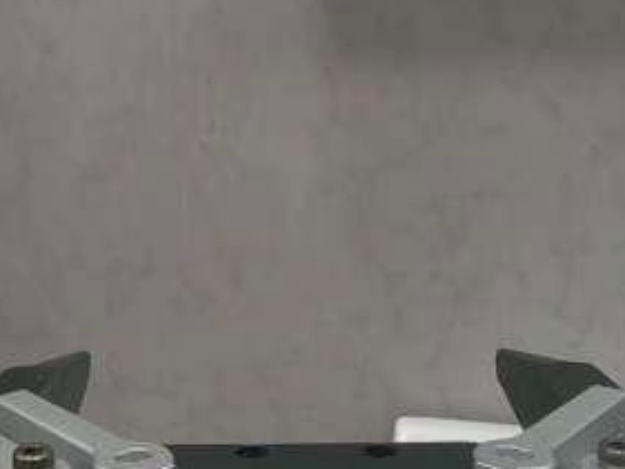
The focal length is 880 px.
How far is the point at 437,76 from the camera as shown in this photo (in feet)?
1.828

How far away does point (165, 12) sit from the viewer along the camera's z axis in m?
0.570

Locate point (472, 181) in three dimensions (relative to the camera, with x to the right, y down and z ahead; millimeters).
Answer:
(102, -35, 568)

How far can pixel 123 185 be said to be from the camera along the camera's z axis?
23.63 inches

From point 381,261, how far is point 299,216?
62mm

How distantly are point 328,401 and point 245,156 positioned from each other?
0.177 meters

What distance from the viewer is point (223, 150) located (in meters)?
0.586

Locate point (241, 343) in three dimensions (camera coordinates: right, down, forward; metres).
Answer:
(-0.050, 0.075, 0.613)

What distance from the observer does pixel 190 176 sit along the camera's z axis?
1.946 ft

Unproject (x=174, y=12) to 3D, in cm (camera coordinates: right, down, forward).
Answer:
(-9.2, -14.9, 56.9)

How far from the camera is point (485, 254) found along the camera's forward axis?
0.576 m

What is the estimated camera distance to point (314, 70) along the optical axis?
56.7 centimetres

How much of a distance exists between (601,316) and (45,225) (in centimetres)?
38.1

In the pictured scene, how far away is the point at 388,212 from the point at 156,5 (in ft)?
0.677

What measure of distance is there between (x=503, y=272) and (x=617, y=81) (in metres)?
0.139

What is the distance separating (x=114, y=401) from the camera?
0.636 m

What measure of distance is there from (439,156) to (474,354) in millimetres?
133

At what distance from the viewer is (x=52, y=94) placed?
1.940 ft
